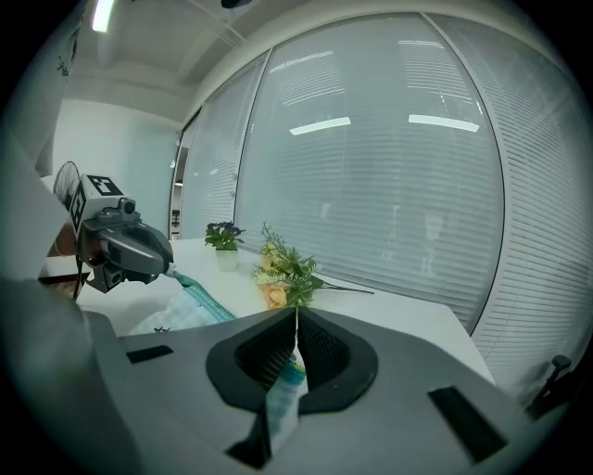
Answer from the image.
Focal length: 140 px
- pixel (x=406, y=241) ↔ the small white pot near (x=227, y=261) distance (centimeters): 52.0
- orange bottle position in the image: not in this picture
